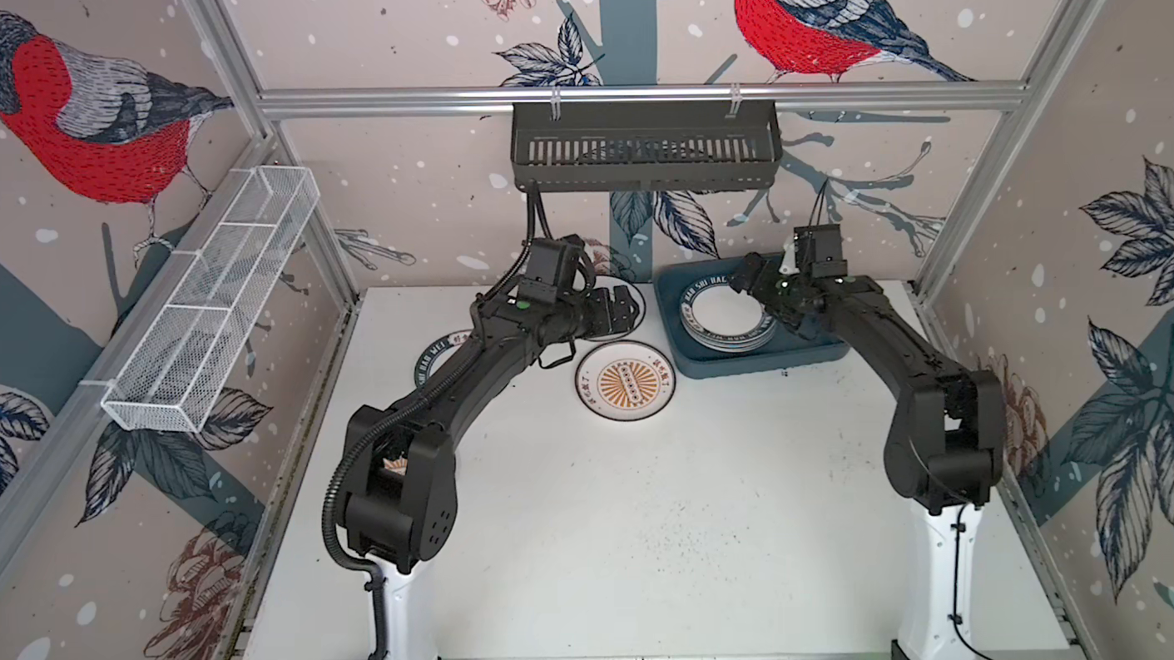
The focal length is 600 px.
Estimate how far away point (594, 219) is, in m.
1.150
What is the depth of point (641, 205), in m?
1.133
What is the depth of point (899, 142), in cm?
102.8
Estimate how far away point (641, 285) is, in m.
1.235
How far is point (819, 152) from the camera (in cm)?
104.4
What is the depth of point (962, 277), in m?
1.174
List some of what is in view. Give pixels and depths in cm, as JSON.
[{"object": "orange sunburst plate back", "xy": [618, 380], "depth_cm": 107.9}, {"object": "black hanging wire basket", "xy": [737, 145], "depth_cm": 95.1}, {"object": "teal plastic bin", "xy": [786, 349], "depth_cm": 107.9}]
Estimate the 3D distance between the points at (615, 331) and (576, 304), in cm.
7.1
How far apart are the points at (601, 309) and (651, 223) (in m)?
0.395
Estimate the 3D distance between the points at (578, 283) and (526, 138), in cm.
29.6
